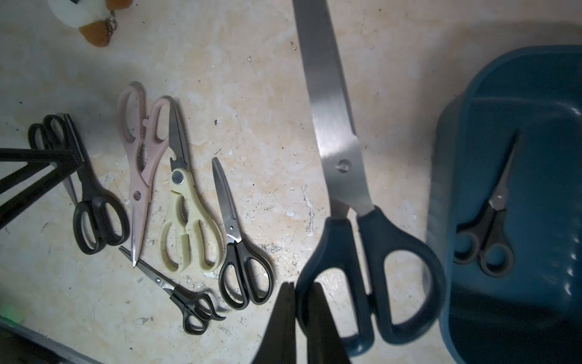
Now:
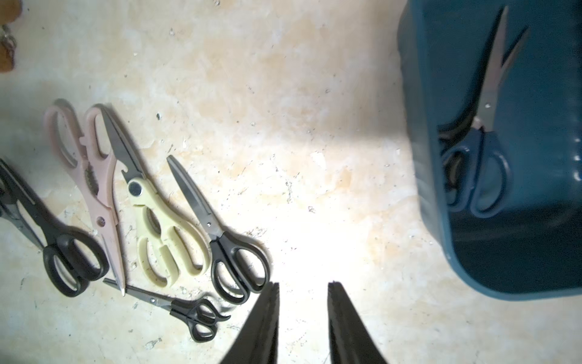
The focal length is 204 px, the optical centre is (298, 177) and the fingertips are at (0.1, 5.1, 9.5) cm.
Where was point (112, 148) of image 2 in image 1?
[169, 136]
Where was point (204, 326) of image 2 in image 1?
[198, 319]
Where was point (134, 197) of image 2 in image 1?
[174, 184]
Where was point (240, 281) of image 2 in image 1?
[244, 288]
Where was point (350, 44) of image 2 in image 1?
[396, 115]
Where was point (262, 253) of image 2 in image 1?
[271, 268]
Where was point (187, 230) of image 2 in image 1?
[210, 227]
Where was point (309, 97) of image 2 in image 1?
[350, 148]
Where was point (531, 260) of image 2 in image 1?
[518, 355]
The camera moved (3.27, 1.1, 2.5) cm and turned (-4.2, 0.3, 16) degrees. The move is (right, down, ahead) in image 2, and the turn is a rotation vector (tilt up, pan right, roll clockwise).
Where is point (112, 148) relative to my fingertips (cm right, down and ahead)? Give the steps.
Match in image 1: (169, 136)
Lens distortion: small
Corrected for the turn = (169, 136) rotated by (4.2, -0.3, -16) degrees = (158, 158)
Disparity in x = 158 - 112 = 46 px
Pixels from centre = 158 - 298 = -140 px
Depth = (focal length * move right - pixels from centre * move ahead) / disparity = (204 * 3.27 - (-140) * 2.5) / 46 = (667.08 - (-350)) / 46 = 1017.08 / 46 = 22.1 cm
Right of the camera ~ -20.2 cm
Down from the camera ~ -3.0 cm
Offset = (right, down, depth) - fingertips = (-20.2, -3.0, 22.1) - (0.1, 5.1, 9.5) = (-20.3, -8.1, 12.6) cm
Would the fingertips close on that exact spot? no
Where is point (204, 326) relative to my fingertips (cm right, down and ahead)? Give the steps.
Match in image 1: (198, 319)
Lens distortion: small, but non-square pixels can throw off triangulation
Depth ~ 24.0 cm
Right of the camera ~ -11.1 cm
Down from the camera ~ 16.3 cm
Offset = (right, down, depth) - fingertips = (-11.1, 16.3, 24.0) - (0.1, 5.1, 9.5) = (-11.2, 11.2, 14.5) cm
Would the fingertips close on that exact spot? no
